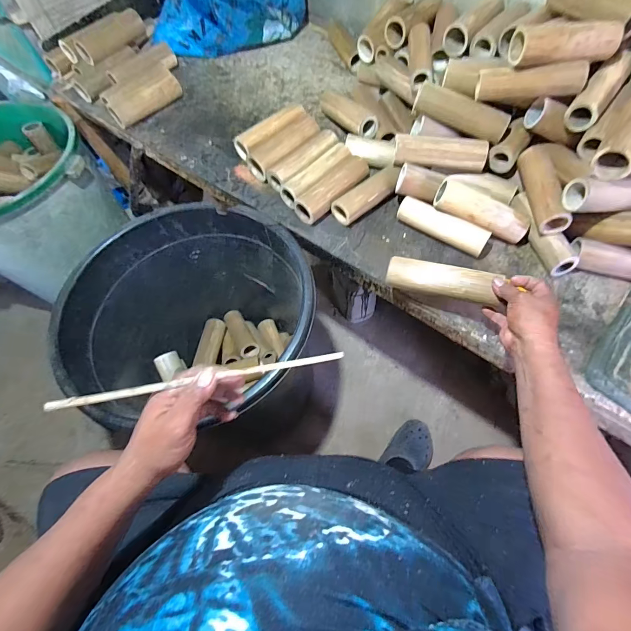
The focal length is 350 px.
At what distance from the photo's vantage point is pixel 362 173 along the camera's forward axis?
0.739 meters

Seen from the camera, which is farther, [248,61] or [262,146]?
[248,61]

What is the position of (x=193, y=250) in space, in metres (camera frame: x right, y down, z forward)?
(-0.294, -0.155, 0.879)

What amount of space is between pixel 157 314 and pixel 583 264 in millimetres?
977

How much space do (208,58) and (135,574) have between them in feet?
4.084

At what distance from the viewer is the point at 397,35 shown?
2.748 ft

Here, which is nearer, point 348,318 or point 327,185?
point 327,185

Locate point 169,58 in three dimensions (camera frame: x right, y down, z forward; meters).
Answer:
(-0.399, -0.706, 1.025)

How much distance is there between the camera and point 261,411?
97.5 centimetres

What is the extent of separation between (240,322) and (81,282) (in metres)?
0.451

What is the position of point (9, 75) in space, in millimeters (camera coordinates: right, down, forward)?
(-1029, -809, 1292)

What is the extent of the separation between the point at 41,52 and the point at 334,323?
1137 mm

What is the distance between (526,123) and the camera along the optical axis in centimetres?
67.8

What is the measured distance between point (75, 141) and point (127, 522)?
1015mm

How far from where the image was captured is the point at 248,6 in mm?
972

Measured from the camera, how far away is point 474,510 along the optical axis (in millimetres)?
439

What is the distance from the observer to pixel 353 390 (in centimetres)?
109.2

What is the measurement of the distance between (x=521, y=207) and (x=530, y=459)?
508 mm

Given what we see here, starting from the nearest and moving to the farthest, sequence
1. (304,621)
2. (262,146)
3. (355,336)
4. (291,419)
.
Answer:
1. (304,621)
2. (262,146)
3. (291,419)
4. (355,336)

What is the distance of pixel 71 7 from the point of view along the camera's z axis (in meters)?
1.059

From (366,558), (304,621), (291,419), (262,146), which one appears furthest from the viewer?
(291,419)

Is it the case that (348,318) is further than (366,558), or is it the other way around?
(348,318)

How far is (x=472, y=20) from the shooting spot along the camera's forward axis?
2.410 ft
